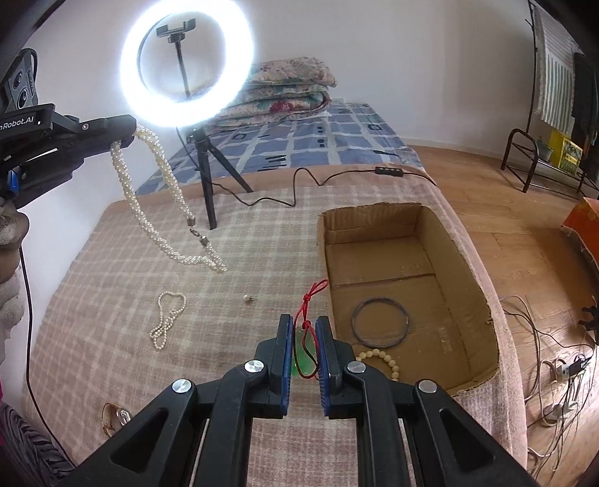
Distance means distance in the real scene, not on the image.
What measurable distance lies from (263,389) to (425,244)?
1.094 feet

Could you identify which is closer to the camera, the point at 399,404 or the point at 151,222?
the point at 399,404

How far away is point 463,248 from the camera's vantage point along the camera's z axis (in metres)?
0.317

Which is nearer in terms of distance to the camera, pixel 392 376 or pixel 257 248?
pixel 392 376

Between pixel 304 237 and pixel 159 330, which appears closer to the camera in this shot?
pixel 159 330

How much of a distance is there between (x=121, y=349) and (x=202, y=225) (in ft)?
0.966

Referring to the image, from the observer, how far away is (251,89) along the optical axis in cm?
93.9

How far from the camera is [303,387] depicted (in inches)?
8.71

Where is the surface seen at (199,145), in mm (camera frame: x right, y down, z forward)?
(-194, -195, 404)

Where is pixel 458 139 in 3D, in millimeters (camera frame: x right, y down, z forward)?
(1230, -838, 1391)

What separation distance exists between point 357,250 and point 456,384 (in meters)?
0.238

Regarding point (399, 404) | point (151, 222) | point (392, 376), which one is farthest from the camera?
point (151, 222)

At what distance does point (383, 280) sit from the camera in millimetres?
303

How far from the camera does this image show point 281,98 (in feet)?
3.247

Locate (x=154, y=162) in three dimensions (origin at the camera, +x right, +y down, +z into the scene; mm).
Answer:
(-644, -374, 864)

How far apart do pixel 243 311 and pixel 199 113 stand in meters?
0.346

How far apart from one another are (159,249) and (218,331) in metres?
0.257

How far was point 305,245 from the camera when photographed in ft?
1.250

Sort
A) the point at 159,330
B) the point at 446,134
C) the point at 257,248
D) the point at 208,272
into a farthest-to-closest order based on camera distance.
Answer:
the point at 446,134
the point at 257,248
the point at 208,272
the point at 159,330

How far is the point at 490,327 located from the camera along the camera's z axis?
17.5 centimetres

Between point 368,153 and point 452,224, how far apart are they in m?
0.393

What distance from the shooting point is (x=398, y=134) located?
1.480 m

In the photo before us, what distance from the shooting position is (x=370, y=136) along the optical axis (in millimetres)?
801
